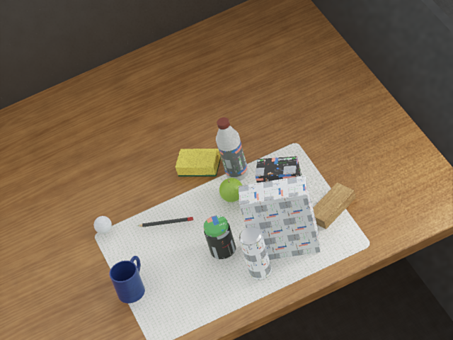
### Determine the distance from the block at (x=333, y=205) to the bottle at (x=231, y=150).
0.29 metres

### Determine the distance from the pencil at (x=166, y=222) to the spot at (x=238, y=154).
0.24 metres

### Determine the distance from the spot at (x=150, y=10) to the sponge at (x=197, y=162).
0.57 metres

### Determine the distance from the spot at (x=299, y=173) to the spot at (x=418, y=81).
0.36 metres

